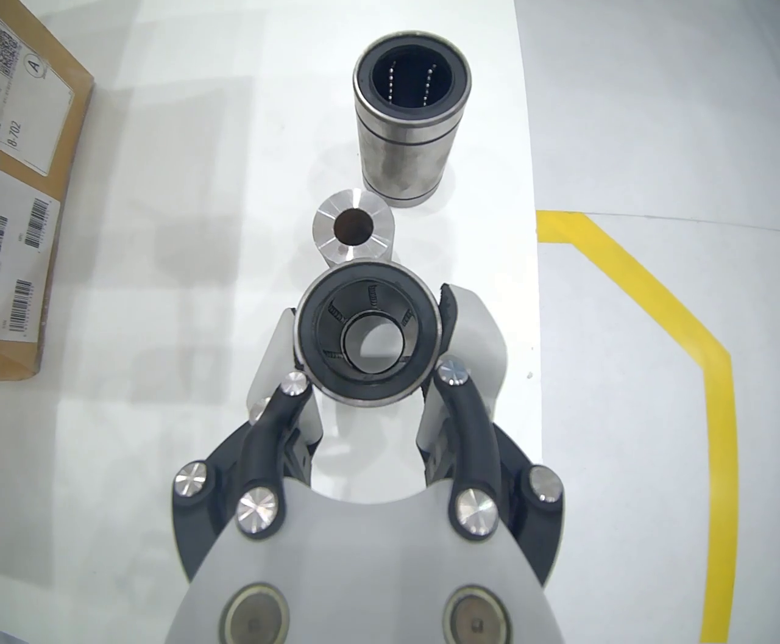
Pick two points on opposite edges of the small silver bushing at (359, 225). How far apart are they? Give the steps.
Actual size ≈ 3.7 cm
Opposite edges: (312, 230), (394, 222)
Size in the image = √((394 − 312)² + (230 − 222)²) = 82 px
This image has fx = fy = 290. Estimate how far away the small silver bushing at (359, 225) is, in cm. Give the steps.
Depth = focal length × actual size ÷ size in the image = 290 × 3.7 ÷ 82 = 13.1 cm
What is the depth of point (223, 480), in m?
0.074
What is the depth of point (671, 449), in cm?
68.5
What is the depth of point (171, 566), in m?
0.160
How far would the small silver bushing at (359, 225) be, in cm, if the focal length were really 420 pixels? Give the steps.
Depth = focal length × actual size ÷ size in the image = 420 × 3.7 ÷ 82 = 19.0 cm
